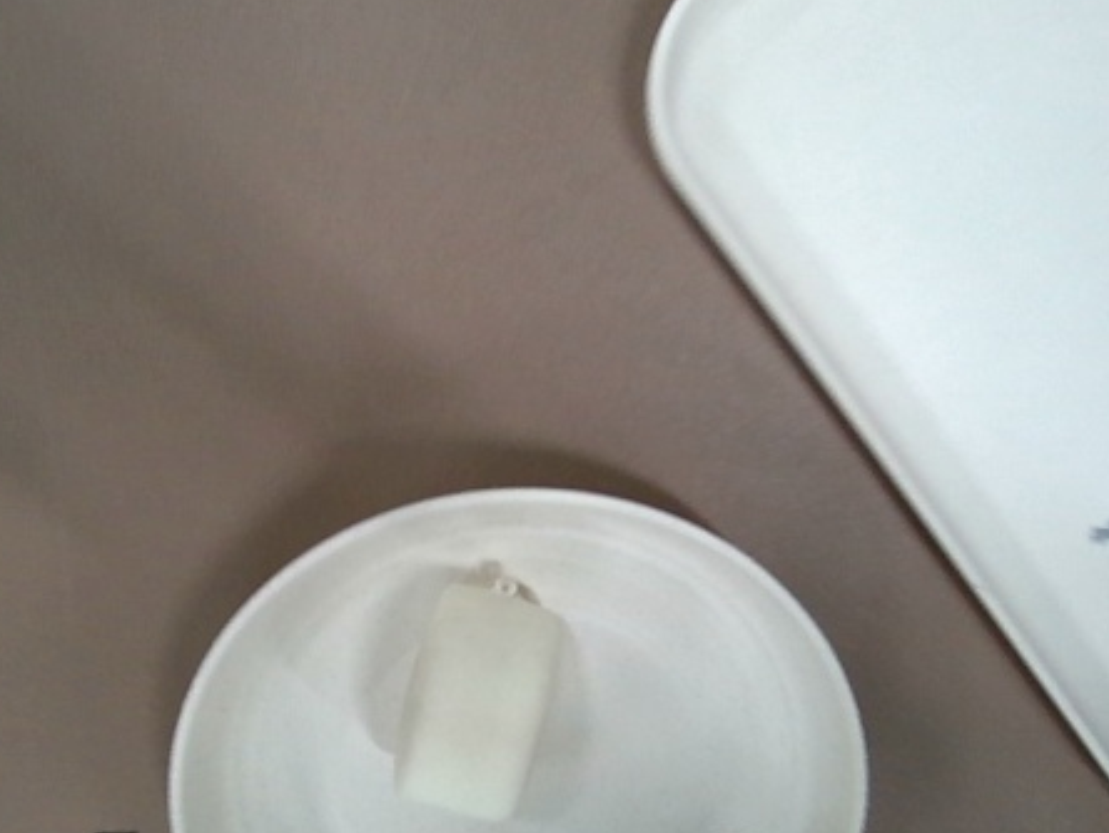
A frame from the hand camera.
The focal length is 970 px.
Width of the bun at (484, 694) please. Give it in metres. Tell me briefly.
From the image, the width of the bun at (484, 694) is estimated at 0.037 m.
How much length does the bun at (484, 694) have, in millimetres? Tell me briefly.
The actual length of the bun at (484, 694) is close to 63 mm.
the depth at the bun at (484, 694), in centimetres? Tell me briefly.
The estimated depth of the bun at (484, 694) from the camera is 24.4 cm.
